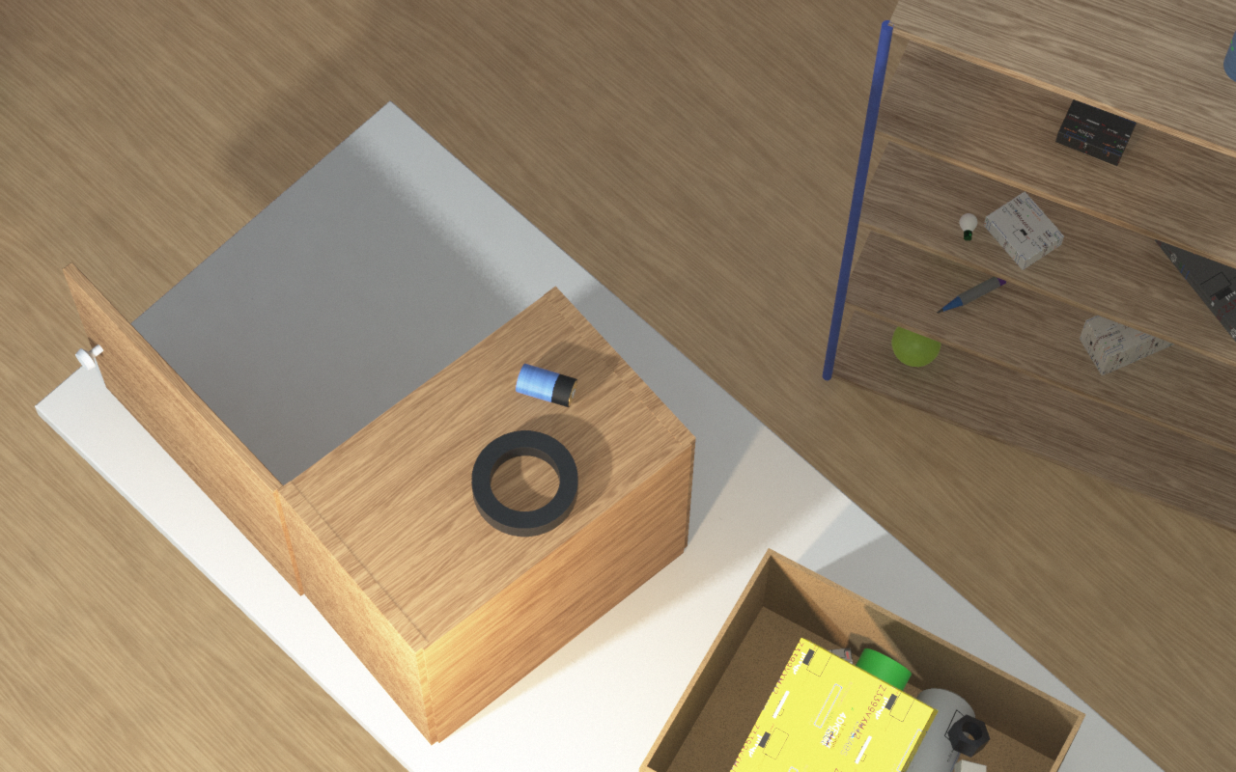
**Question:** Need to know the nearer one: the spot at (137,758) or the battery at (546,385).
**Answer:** the battery at (546,385)

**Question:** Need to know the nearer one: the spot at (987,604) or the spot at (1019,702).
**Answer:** the spot at (1019,702)

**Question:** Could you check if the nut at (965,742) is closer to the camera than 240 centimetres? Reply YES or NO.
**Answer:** NO

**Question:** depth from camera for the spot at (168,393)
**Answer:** 319 centimetres

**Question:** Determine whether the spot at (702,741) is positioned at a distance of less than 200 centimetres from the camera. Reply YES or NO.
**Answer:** NO

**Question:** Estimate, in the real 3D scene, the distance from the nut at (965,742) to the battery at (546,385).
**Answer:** 61 centimetres

